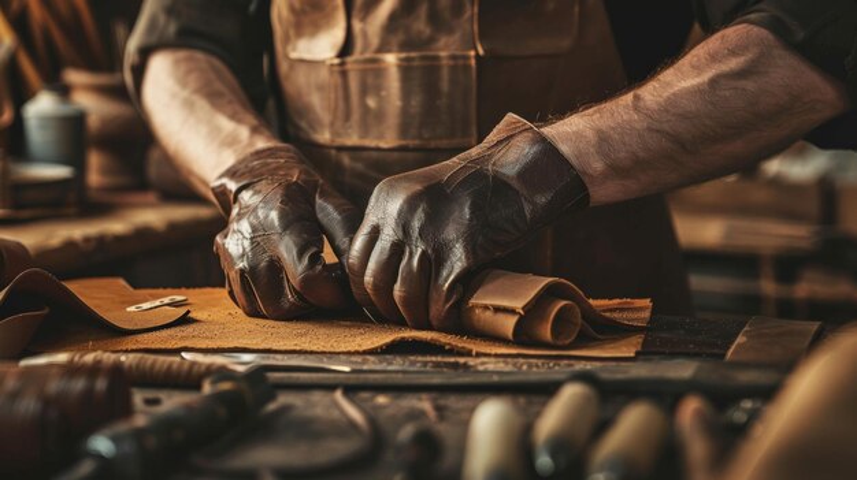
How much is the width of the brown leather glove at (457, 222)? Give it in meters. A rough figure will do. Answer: Something like 0.09 m.
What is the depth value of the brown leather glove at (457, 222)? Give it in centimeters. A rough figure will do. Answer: 140 cm or so.
